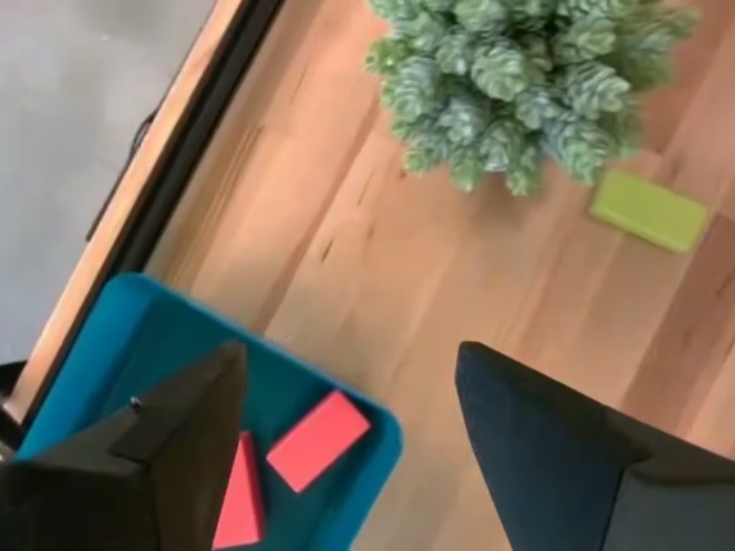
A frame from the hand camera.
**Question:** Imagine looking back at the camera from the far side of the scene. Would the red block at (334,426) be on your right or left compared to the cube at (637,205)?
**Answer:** Right

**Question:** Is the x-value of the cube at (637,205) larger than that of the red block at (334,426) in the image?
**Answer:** Yes

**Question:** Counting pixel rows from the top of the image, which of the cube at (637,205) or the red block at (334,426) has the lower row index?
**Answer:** The cube

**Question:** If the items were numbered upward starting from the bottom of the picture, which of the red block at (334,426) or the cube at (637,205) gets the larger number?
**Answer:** The cube

